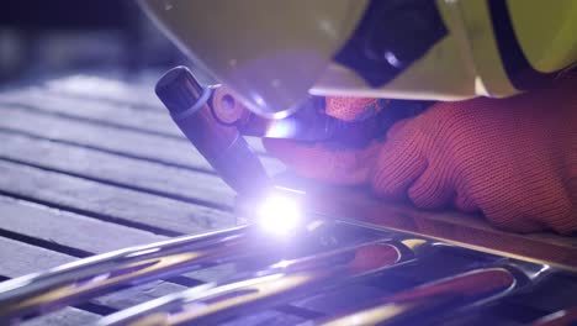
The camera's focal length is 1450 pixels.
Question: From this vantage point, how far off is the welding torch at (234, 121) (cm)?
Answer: 91.9 centimeters

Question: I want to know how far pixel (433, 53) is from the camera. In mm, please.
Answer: 751 millimeters

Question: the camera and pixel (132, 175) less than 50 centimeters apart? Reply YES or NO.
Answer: NO

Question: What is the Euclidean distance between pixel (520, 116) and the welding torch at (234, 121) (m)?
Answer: 0.181 meters

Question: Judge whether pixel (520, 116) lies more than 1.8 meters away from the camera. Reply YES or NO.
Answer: NO

